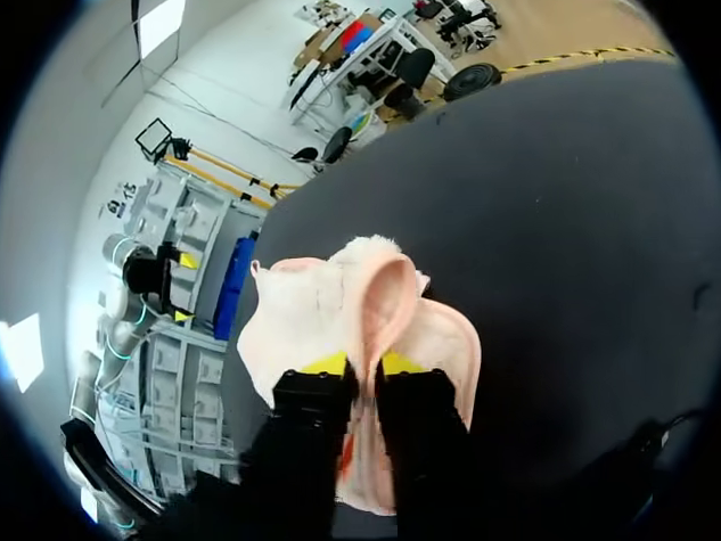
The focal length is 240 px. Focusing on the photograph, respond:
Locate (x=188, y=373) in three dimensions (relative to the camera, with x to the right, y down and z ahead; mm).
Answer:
(-1501, 897, 1552)

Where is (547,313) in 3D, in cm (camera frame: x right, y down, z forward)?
(9.3, 2.2, 9.2)

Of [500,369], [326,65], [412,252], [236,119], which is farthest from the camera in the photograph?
[236,119]

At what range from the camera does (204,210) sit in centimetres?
150.7

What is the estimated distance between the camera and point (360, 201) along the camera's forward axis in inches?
10.92

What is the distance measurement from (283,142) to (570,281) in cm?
268.7

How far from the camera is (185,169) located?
1297 mm

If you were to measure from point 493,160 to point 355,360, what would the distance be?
0.162 metres

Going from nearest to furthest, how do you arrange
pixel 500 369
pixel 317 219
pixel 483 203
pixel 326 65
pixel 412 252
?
pixel 500 369
pixel 483 203
pixel 412 252
pixel 317 219
pixel 326 65

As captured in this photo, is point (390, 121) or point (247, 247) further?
point (390, 121)

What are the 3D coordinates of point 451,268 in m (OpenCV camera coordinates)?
(0.060, -0.001, 0.151)

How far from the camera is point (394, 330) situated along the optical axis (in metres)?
0.116

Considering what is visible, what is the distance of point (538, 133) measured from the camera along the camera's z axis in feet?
0.372

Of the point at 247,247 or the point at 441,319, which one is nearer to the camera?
the point at 441,319

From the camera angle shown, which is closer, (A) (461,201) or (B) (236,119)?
(A) (461,201)

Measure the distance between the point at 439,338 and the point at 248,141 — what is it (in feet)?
8.488

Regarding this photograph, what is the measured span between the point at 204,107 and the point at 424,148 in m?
2.710

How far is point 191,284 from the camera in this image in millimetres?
1489

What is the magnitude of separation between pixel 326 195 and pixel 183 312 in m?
0.333

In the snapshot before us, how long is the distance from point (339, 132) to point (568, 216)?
1730 mm

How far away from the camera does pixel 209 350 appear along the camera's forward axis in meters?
1.652

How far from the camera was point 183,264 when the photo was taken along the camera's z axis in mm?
332

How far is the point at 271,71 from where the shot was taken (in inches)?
78.95
